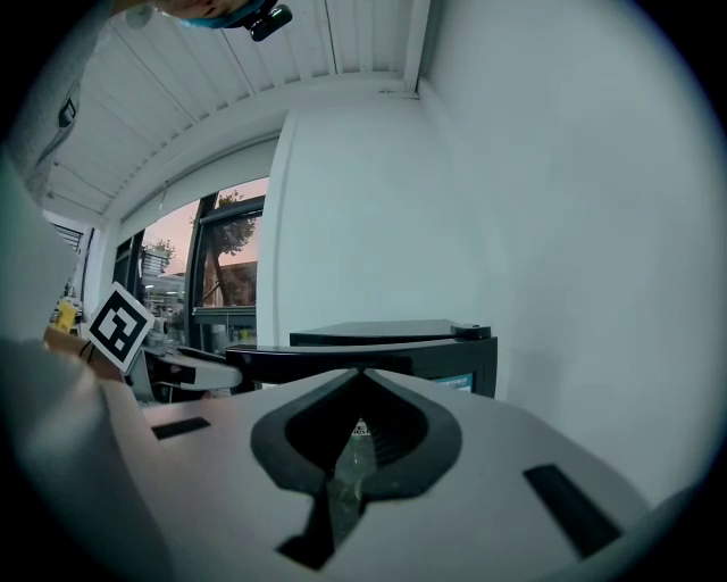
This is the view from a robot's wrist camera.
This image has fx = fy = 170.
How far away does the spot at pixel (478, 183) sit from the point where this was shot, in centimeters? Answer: around 59.3 cm
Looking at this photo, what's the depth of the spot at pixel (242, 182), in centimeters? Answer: around 102.8 cm
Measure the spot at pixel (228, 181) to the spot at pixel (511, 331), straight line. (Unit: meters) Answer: around 2.002 m
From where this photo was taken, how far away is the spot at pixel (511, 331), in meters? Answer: around 0.497 m
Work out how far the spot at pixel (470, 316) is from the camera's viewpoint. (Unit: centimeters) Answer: around 66.4 cm
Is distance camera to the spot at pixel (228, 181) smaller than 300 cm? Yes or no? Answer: yes
